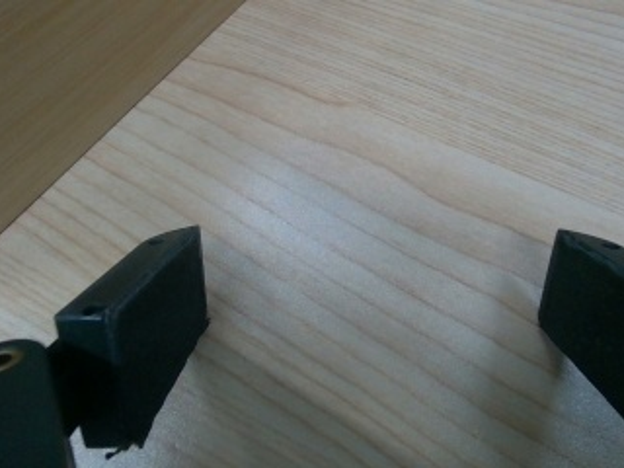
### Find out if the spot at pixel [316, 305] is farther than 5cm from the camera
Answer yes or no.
Yes

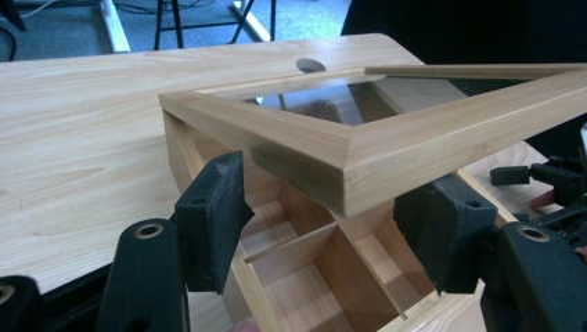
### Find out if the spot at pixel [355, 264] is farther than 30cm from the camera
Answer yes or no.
No

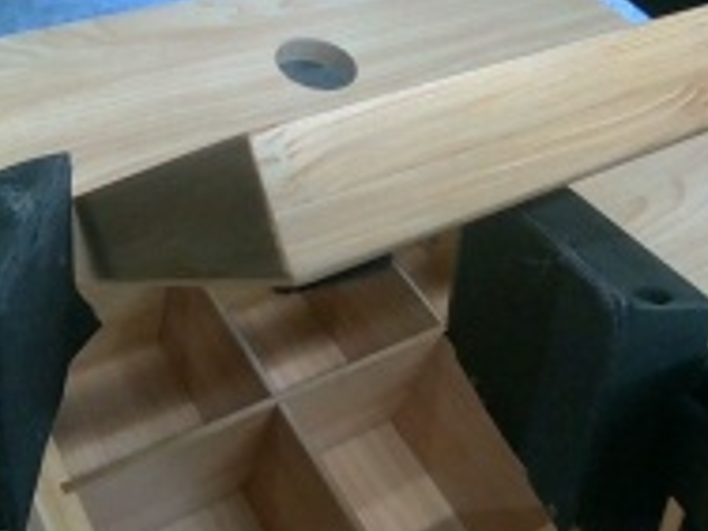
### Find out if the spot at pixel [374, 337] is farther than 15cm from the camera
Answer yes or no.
Yes

